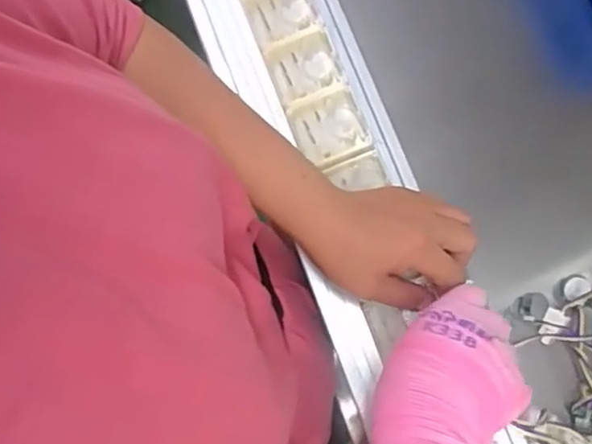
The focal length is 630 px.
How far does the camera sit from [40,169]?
0.875 ft

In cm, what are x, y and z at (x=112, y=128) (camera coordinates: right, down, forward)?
(-8.2, -4.2, 29.6)

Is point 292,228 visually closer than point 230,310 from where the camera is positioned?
No

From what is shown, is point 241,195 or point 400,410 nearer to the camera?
point 400,410

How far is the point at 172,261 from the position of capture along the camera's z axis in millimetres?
299

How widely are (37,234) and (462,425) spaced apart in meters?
0.22

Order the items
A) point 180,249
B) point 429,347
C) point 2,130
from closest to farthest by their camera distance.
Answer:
point 2,130 < point 180,249 < point 429,347

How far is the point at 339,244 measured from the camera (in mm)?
400

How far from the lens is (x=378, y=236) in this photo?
1.282 ft

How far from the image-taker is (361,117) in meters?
0.48

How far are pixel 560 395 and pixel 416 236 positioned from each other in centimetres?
27.1

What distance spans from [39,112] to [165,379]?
12.2 centimetres

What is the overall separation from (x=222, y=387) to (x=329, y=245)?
13.5 centimetres

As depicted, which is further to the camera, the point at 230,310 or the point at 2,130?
the point at 230,310

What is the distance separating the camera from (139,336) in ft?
0.90

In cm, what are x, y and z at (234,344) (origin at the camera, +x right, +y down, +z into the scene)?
(-3.0, 6.1, 31.4)

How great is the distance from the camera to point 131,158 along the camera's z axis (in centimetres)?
30.0

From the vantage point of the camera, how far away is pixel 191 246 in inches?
12.26

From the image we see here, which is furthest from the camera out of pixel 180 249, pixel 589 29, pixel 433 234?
pixel 589 29

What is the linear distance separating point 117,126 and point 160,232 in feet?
0.17

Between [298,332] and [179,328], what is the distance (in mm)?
167

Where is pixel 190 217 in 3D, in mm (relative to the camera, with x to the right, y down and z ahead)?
(-51, -2, 318)

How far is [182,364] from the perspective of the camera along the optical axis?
0.28 metres
